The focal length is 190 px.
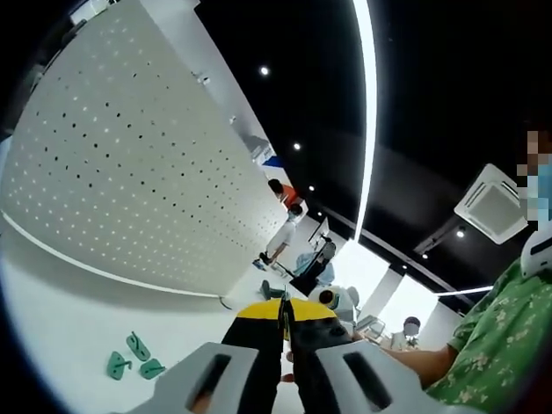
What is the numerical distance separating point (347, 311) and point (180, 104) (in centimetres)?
38.1

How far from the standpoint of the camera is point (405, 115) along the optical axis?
1599 mm

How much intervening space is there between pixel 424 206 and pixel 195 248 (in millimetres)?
3438

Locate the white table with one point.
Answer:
(58, 322)

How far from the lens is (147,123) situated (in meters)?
0.197

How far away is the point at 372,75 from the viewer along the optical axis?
114.3 cm

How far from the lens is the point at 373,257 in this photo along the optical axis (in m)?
5.191

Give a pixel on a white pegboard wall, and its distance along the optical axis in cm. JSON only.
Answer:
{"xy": [128, 163], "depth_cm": 20.3}

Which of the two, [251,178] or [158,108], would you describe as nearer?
[158,108]

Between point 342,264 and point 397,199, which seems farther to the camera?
point 342,264

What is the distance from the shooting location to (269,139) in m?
3.759

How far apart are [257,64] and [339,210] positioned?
407.6 cm

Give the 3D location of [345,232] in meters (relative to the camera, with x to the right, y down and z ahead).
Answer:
(2.254, 0.818, 5.678)

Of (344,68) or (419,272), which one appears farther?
(419,272)

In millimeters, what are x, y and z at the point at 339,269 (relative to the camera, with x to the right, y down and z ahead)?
(1992, 1954, 5364)

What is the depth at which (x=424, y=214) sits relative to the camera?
8.494 ft

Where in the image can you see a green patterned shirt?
(502, 339)

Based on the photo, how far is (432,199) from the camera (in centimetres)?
222.0

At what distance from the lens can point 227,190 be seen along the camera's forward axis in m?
0.377

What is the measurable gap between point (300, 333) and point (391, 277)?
6217 millimetres
